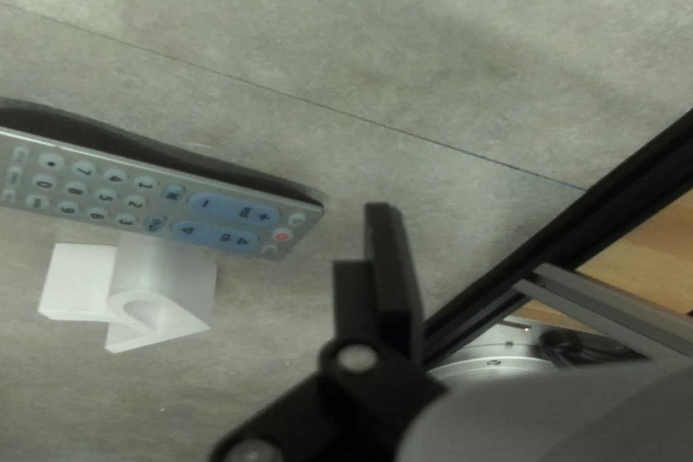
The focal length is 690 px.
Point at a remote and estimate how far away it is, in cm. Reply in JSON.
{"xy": [41, 161], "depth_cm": 26.5}
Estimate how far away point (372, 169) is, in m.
0.315
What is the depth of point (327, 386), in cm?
10.9
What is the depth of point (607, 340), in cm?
45.2
